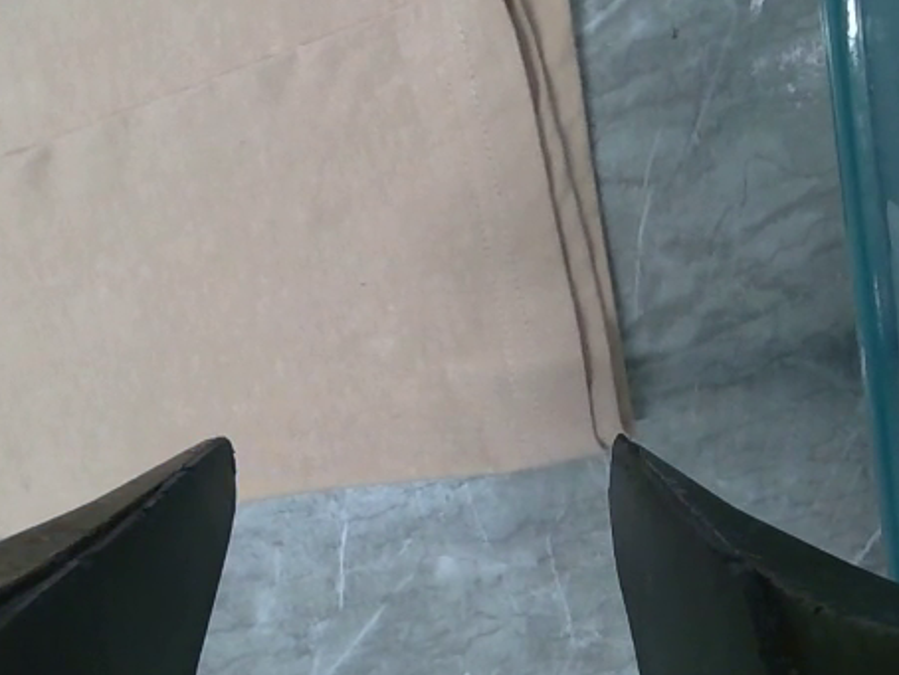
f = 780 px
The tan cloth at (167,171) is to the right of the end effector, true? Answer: No.
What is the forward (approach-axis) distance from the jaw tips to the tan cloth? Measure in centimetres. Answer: 11.4 cm.
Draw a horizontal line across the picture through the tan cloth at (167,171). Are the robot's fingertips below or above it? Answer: Below.
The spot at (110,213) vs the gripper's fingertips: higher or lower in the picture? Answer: Higher.
